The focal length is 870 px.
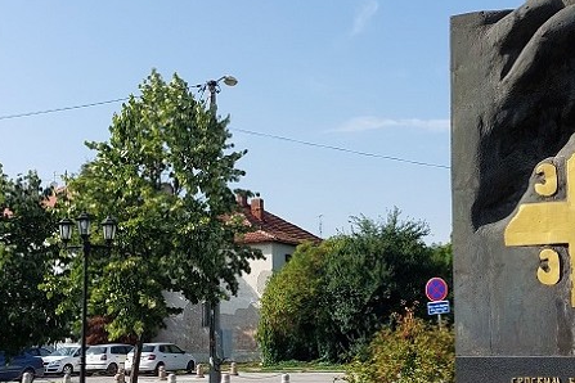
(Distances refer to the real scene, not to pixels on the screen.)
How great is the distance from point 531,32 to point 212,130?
12.2 metres

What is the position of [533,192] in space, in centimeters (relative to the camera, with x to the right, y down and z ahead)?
(260, 1, 910)

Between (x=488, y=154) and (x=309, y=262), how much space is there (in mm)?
33249

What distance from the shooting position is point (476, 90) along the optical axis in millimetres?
9559

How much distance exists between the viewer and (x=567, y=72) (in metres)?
9.17

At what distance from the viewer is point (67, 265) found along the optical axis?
21187 millimetres

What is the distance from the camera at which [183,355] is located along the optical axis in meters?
39.3

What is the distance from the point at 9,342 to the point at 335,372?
1775 cm

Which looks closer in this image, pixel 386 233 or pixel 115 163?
pixel 115 163

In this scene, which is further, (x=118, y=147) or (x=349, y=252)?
(x=349, y=252)

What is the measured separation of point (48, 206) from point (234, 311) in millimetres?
26672

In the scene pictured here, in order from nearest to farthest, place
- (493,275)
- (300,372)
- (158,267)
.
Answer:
1. (493,275)
2. (158,267)
3. (300,372)

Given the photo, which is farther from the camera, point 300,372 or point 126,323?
point 300,372

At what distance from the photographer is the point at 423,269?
132 feet

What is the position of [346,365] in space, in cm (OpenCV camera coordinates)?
(121, 355, 1757)

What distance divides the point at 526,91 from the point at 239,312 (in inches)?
1598

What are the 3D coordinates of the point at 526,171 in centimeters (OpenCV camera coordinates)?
(257, -21, 926)

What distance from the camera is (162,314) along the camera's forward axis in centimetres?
1966

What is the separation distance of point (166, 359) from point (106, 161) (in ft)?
64.1

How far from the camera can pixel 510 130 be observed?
9.35m

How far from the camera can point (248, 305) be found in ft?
159

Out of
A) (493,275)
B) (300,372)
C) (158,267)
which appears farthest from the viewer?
(300,372)

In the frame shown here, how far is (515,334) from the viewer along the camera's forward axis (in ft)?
29.1
